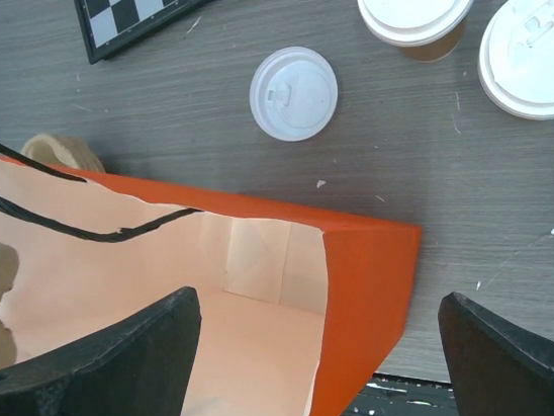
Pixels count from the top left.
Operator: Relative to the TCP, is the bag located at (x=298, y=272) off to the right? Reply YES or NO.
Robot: NO
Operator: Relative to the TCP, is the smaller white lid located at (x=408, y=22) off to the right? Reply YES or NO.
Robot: YES
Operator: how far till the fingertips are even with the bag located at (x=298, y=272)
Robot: 19.9 centimetres
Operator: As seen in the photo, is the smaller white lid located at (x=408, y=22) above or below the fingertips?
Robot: above
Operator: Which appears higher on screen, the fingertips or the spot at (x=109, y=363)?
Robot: the fingertips
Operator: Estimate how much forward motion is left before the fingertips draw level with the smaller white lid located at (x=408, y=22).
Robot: 24.8 centimetres
